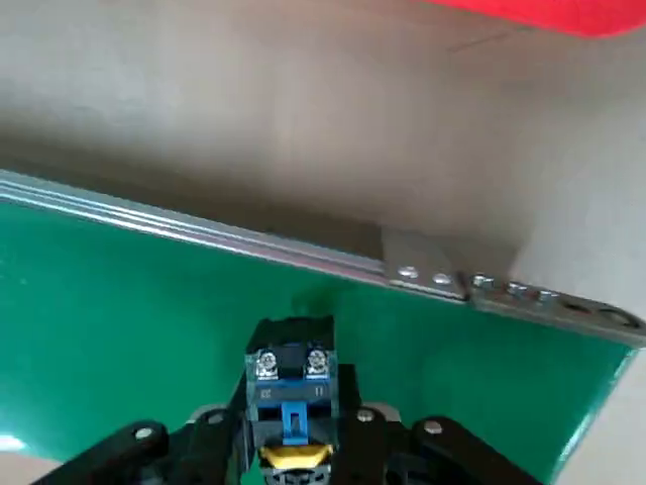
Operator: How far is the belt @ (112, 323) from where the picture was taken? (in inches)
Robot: 7.0 in.
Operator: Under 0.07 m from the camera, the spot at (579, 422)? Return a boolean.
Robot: False
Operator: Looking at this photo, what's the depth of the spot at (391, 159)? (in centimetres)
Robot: 20.9 cm.
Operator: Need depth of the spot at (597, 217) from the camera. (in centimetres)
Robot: 21.0 cm.
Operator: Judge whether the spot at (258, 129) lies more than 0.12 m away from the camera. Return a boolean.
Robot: True
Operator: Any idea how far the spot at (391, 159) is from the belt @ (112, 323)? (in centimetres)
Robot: 15.9 cm.
